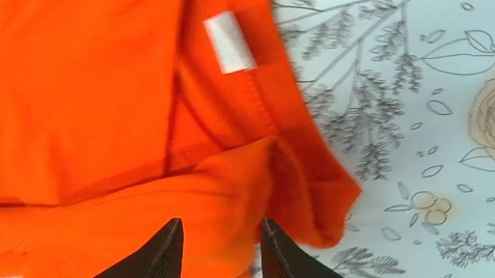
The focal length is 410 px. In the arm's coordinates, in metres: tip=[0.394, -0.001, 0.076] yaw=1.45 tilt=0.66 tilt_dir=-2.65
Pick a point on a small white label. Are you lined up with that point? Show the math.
Small white label: pixel (231, 50)
Spot straight below the gripper: (260, 187)
Offset right in the image ≈ -0.017 m
Offset up in the image ≈ 0.058 m
Image right, in the arm's axes = (cos(yaw), sin(yaw)) = (cos(1.45), sin(1.45)) = (0.121, 0.993)
Image up, in the arm's axes = (-sin(yaw), cos(yaw)) = (-0.993, 0.121)
Move = offset right · image right + offset up · image up = -0.017 · (0.121, 0.993) + 0.058 · (-0.993, 0.121) = (-0.060, -0.010) m
New position = tip + move = (0.394, -0.001) + (-0.060, -0.010) = (0.334, -0.011) m
Distance to move = √((-0.060)² + (-0.010)²) = 0.061 m
Lined up (within 0.02 m)? 0.061 ≥ 0.02, so no
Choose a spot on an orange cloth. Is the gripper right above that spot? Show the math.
Orange cloth: pixel (69, 115)
Spot straight below the gripper: (260, 187)
Offset right in the image ≈ -0.123 m
Offset up in the image ≈ 0.019 m
Image right, in the arm's axes = (cos(yaw), sin(yaw)) = (cos(1.45), sin(1.45)) = (0.121, 0.993)
Image up, in the arm's axes = (-sin(yaw), cos(yaw)) = (-0.993, 0.121)
Move = offset right · image right + offset up · image up = -0.123 · (0.121, 0.993) + 0.019 · (-0.993, 0.121) = (-0.034, -0.120) m
New position = tip + move = (0.394, -0.001) + (-0.034, -0.120) = (0.360, -0.121) m
Distance to move = √((-0.034)² + (-0.120)²) = 0.125 m
Lined up (within 0.02 m)? 0.125 ≥ 0.02, so no
